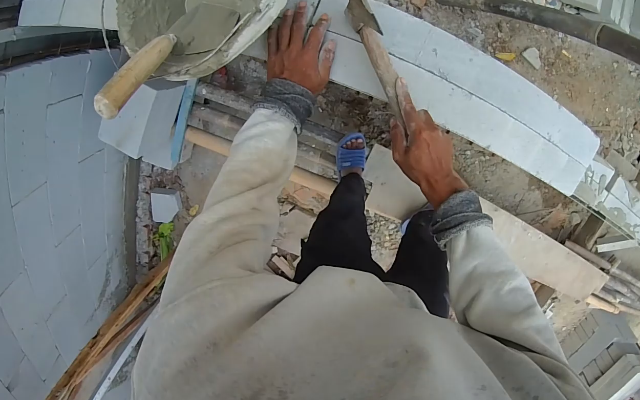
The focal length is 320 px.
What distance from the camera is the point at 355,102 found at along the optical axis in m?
1.486

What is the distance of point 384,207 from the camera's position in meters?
1.322

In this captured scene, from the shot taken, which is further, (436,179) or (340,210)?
(340,210)

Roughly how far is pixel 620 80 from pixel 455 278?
71.75 inches

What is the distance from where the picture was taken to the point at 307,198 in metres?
1.779

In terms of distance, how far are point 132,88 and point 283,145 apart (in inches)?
8.88

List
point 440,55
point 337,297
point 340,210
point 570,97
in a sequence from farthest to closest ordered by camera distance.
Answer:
point 570,97 > point 340,210 > point 440,55 > point 337,297

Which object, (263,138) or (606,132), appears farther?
(606,132)

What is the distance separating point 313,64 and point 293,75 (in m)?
0.032

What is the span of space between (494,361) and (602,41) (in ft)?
2.789

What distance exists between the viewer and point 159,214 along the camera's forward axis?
1.810 meters

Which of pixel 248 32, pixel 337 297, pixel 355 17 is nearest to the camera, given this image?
pixel 248 32

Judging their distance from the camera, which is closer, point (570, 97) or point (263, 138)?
point (263, 138)

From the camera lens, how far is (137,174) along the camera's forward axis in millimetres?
1687

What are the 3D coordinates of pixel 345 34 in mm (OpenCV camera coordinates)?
(32, -265, 452)

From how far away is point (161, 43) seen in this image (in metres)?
0.292

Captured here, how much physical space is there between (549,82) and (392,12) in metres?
1.273

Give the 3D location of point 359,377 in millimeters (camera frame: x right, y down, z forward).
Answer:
(28, 141, 221)

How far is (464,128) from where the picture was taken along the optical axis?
490 millimetres

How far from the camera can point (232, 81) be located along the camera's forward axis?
1.519m

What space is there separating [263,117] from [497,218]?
4.362 feet

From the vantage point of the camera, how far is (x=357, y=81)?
47.3 centimetres

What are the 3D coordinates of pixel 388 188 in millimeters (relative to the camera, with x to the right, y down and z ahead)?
(285, -51, 1290)
